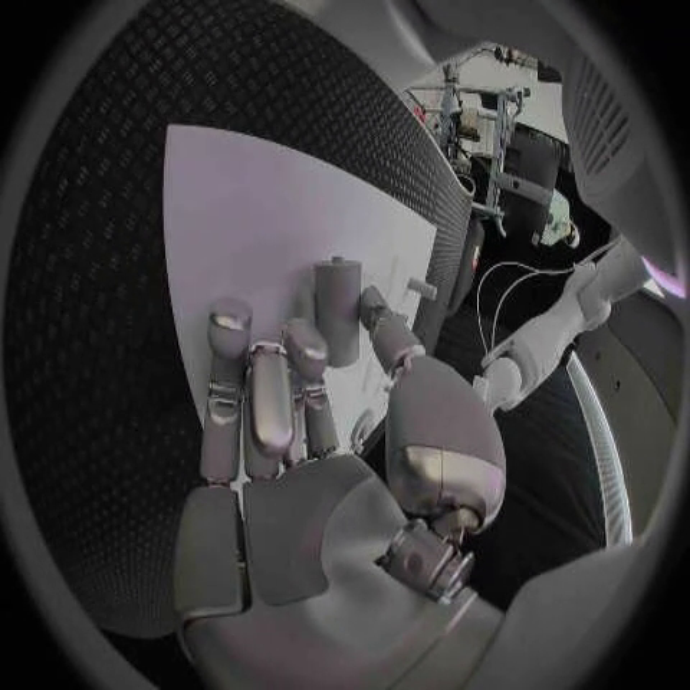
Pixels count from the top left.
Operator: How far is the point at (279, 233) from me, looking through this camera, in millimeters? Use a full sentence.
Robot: The range from the camera to the point at (279, 233) is 109 millimeters.
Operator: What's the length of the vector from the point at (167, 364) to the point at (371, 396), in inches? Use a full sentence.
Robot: The vector from the point at (167, 364) to the point at (371, 396) has a length of 11.8 inches.
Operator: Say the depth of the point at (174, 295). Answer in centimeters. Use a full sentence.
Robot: The range from the camera to the point at (174, 295) is 7.6 centimeters.
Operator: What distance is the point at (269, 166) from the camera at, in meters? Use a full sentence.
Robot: The point at (269, 166) has a depth from the camera of 0.087 meters.
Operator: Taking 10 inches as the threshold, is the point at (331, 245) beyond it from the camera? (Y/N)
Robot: N
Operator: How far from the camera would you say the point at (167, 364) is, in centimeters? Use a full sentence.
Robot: The point at (167, 364) sits 8.4 centimeters from the camera.
